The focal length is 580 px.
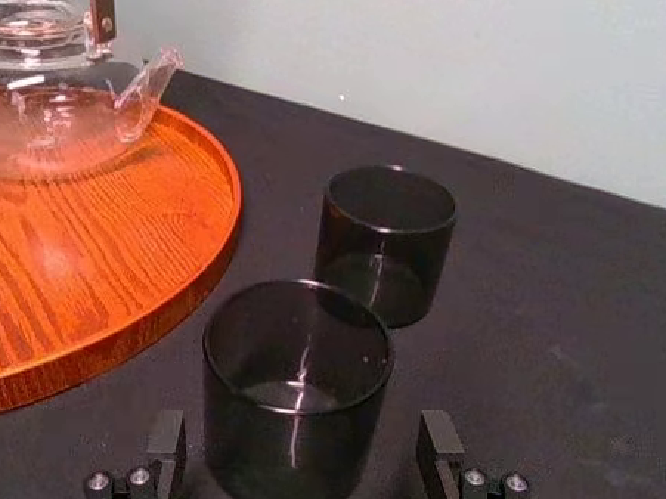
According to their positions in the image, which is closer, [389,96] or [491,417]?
[491,417]

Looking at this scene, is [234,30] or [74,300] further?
[234,30]

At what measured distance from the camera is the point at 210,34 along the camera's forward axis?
55.2 centimetres

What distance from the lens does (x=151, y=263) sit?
310 millimetres

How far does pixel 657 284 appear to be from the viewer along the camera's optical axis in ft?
1.18

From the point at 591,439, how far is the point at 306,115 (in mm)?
353

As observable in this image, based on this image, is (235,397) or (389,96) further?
(389,96)

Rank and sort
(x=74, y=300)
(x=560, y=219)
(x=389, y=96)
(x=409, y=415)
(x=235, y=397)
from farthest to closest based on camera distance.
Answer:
(x=389, y=96) > (x=560, y=219) > (x=74, y=300) > (x=409, y=415) > (x=235, y=397)

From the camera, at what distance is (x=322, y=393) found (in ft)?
0.81

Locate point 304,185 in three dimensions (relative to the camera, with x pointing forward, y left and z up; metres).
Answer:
(0.409, 0.020, 0.045)

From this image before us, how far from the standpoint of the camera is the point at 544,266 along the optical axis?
1.182 feet

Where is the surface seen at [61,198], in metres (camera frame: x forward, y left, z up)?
(0.352, 0.171, 0.032)

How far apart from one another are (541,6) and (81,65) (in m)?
0.32

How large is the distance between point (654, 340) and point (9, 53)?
39.5 cm

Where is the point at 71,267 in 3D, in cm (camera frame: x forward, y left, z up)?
(29.8, 13.9, -1.0)

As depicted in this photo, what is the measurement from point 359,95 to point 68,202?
0.27 meters

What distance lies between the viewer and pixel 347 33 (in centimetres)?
49.4

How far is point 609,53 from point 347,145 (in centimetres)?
19.5

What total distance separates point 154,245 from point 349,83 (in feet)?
0.88

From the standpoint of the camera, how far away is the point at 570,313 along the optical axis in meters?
0.33

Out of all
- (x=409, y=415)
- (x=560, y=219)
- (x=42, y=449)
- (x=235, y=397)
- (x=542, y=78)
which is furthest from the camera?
(x=542, y=78)

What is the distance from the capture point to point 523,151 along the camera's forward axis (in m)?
0.48

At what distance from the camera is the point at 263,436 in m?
0.18
